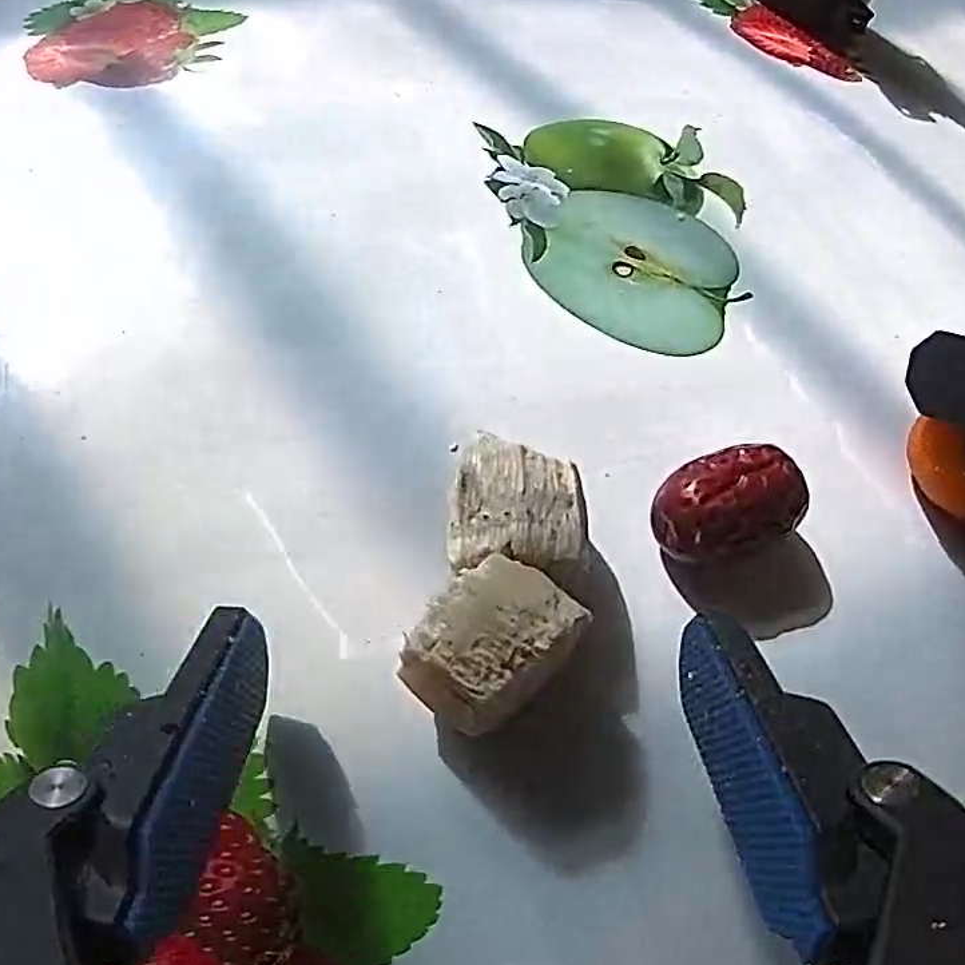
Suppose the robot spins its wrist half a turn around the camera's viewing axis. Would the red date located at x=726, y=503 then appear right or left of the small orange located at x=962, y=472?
right
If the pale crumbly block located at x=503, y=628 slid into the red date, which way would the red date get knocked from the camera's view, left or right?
right
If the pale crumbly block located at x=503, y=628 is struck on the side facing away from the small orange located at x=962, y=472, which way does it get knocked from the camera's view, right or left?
right
